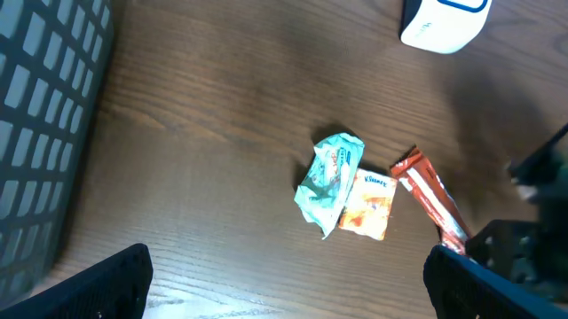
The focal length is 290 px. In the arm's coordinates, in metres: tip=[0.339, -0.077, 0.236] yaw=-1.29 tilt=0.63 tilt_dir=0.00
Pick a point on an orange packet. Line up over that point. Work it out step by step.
Orange packet: at (368, 206)
Going straight down, the gripper lands at: (242, 219)
Error right in the image ≈ 0.138 m
Error up in the image ≈ 0.017 m
Image right, in the arm's axes = (cos(yaw), sin(yaw)) = (cos(-1.29), sin(-1.29)) = (0.277, -0.961)
Image up, in the arm's axes = (-sin(yaw), cos(yaw)) = (0.961, 0.277)
Move = error right × image right + error up × image up = 0.138 × (0.277, -0.961) + 0.017 × (0.961, 0.277) = (0.055, -0.128) m
Target = tip + move = (0.339, -0.077) + (0.055, -0.128) = (0.394, -0.205) m
Distance to move = √(0.055² + (-0.128)²) = 0.139 m
Lined up before the move (within 0.02 m)? 0.139 ≥ 0.02, so no
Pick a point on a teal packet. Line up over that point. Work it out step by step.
Teal packet: at (330, 181)
Going straight down, the gripper lands at: (242, 219)
Error right in the image ≈ 0.092 m
Error up in the image ≈ 0.044 m
Image right, in the arm's axes = (cos(yaw), sin(yaw)) = (cos(-1.29), sin(-1.29)) = (0.277, -0.961)
Image up, in the arm's axes = (-sin(yaw), cos(yaw)) = (0.961, 0.277)
Move = error right × image right + error up × image up = 0.092 × (0.277, -0.961) + 0.044 × (0.961, 0.277) = (0.068, -0.076) m
Target = tip + move = (0.339, -0.077) + (0.068, -0.076) = (0.407, -0.153) m
Distance to move = √(0.068² + (-0.076)²) = 0.102 m
Lined up before the move (within 0.02 m)? 0.102 ≥ 0.02, so no
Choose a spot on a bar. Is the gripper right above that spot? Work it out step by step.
Bar: at (429, 195)
Going straight down, the gripper lands at: (242, 219)
Error right in the image ≈ 0.229 m
Error up in the image ≈ 0.031 m
Image right, in the arm's axes = (cos(yaw), sin(yaw)) = (cos(-1.29), sin(-1.29)) = (0.277, -0.961)
Image up, in the arm's axes = (-sin(yaw), cos(yaw)) = (0.961, 0.277)
Move = error right × image right + error up × image up = 0.229 × (0.277, -0.961) + 0.031 × (0.961, 0.277) = (0.093, -0.211) m
Target = tip + move = (0.339, -0.077) + (0.093, -0.211) = (0.432, -0.288) m
Distance to move = √(0.093² + (-0.211)²) = 0.231 m
Lined up (within 0.02 m)? 0.231 ≥ 0.02, so no
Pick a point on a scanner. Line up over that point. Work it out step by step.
Scanner: at (444, 21)
Going straight down, the gripper lands at: (242, 219)
Error right in the image ≈ 0.228 m
Error up in the image ≈ 0.237 m
Image right, in the arm's axes = (cos(yaw), sin(yaw)) = (cos(-1.29), sin(-1.29)) = (0.277, -0.961)
Image up, in the arm's axes = (-sin(yaw), cos(yaw)) = (0.961, 0.277)
Move = error right × image right + error up × image up = 0.228 × (0.277, -0.961) + 0.237 × (0.961, 0.277) = (0.291, -0.153) m
Target = tip + move = (0.339, -0.077) + (0.291, -0.153) = (0.630, -0.230) m
Distance to move = √(0.291² + (-0.153)²) = 0.329 m
Lined up before the move (within 0.02 m)? 0.329 ≥ 0.02, so no
